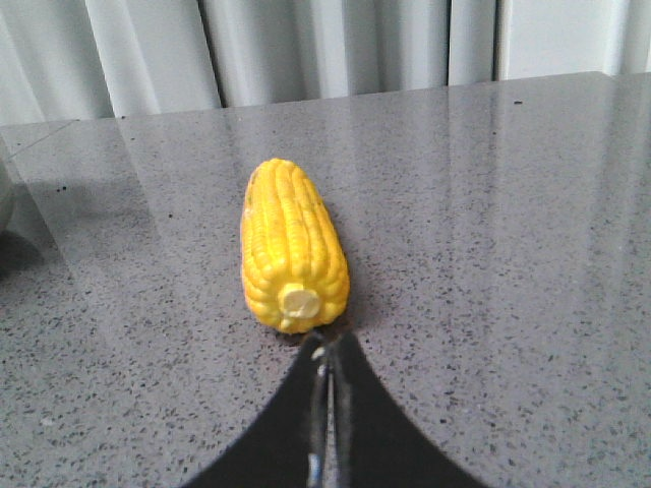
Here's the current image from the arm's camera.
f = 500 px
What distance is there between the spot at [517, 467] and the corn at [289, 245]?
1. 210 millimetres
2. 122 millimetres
2
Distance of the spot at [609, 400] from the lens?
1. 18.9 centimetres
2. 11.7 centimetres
1
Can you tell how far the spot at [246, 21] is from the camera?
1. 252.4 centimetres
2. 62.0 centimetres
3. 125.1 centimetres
2
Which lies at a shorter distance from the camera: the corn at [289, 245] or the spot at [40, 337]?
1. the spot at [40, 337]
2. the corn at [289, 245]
2
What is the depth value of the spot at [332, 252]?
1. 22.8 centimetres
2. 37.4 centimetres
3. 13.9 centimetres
1
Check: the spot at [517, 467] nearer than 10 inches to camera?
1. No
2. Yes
2
